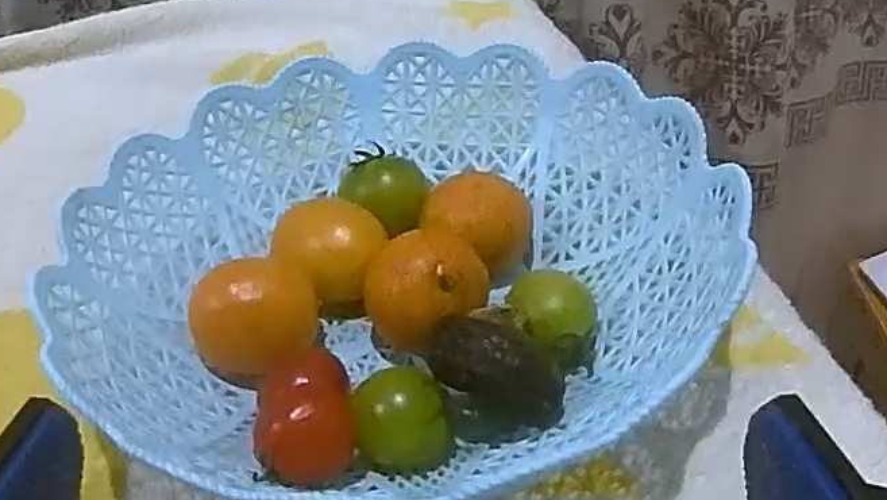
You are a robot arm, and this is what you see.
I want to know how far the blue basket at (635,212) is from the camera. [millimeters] 277
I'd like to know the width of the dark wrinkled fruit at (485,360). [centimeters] 2.3
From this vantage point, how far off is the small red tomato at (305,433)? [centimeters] 20.2
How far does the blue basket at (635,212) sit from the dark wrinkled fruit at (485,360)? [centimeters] 9.2
